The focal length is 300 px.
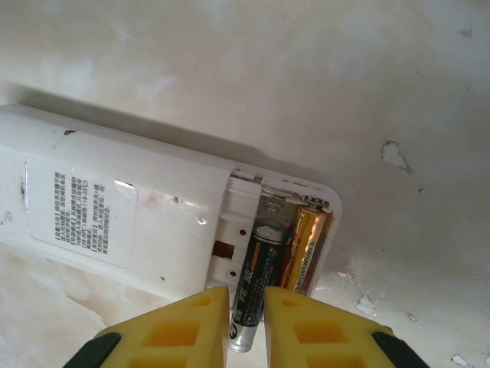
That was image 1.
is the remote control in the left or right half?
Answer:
left
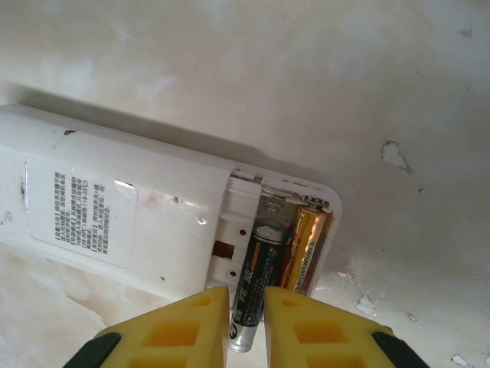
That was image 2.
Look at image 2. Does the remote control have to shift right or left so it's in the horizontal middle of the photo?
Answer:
right
